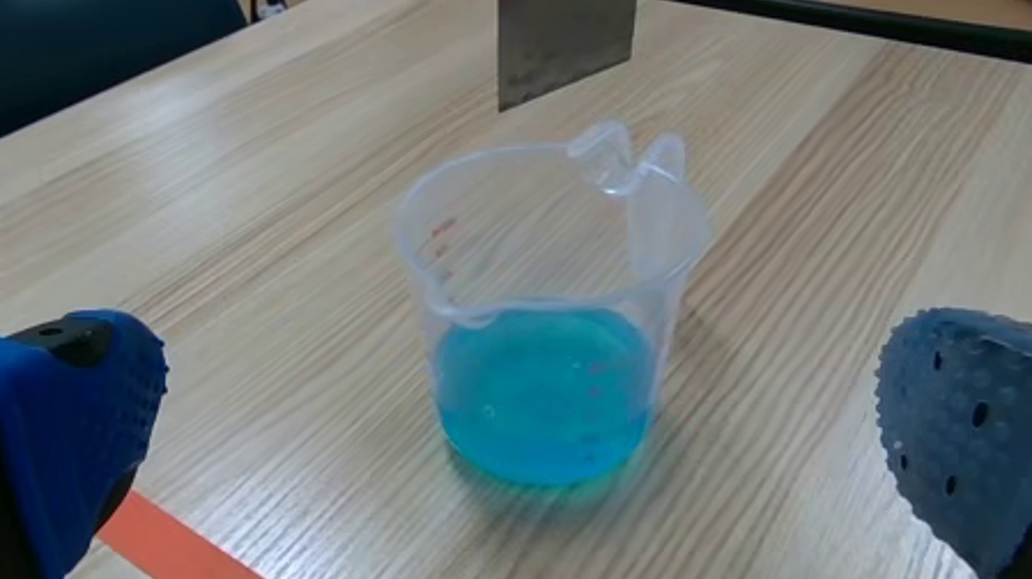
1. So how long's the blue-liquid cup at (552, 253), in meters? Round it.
0.11 m.
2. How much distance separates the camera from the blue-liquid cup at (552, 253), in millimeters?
326 mm.
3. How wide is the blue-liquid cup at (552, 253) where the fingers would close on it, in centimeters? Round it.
8 cm.
